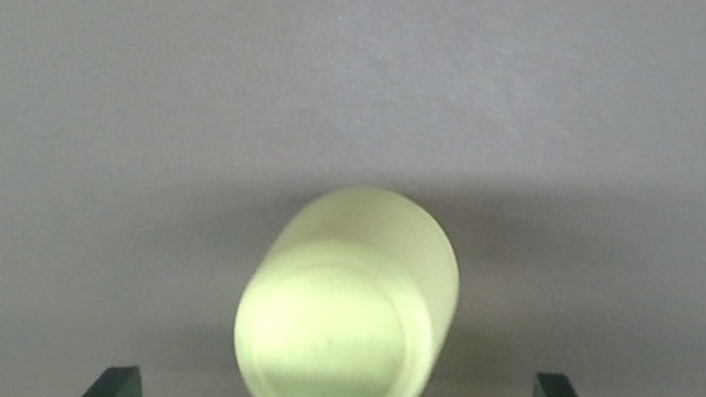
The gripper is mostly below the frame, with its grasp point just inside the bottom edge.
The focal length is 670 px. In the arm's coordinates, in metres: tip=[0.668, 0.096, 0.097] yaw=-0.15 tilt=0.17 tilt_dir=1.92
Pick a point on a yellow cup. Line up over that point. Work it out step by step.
Yellow cup: at (344, 313)
Spot straight below the gripper: (352, 368)
Error right in the picture ≈ -0.001 m
Error up in the picture ≈ 0.015 m
Picture right, in the arm's axes = (cos(yaw), sin(yaw)) = (cos(-0.15), sin(-0.15)) = (0.989, -0.149)
Picture up, in the arm's axes = (-sin(yaw), cos(yaw)) = (0.149, 0.989)
Move = error right × picture right + error up × picture up = -0.001 × (0.989, -0.149) + 0.015 × (0.149, 0.989) = (0.001, 0.015) m
Target = tip + move = (0.668, 0.096) + (0.001, 0.015) = (0.669, 0.111) m
Length of the move = √(0.001² + 0.015²) = 0.015 m
Lined up before moving (within 0.02 m)? 0.015 < 0.02, so yes
